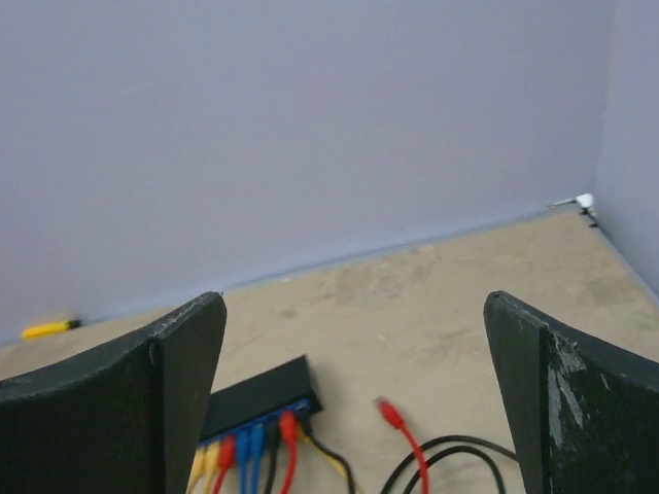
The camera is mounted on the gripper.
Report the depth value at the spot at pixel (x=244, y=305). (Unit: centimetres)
The depth is 61.4 cm.
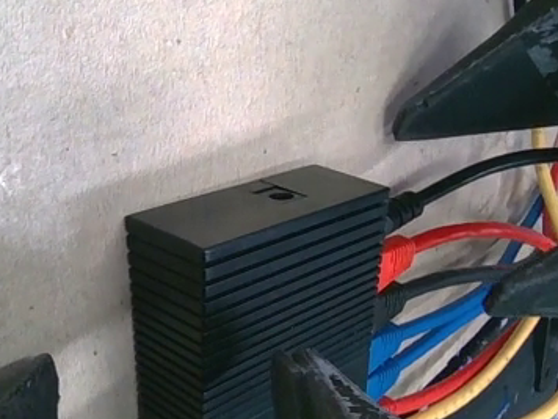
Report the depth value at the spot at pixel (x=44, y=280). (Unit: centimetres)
The depth is 14.0 cm.
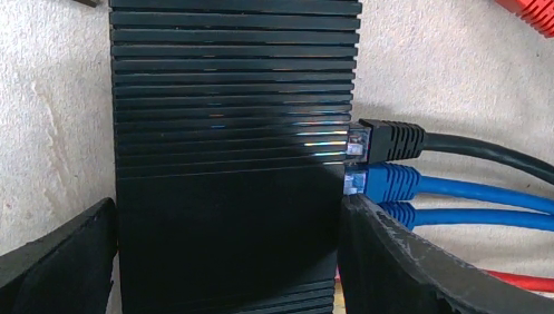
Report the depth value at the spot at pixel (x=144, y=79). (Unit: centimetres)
The depth is 11.6 cm.
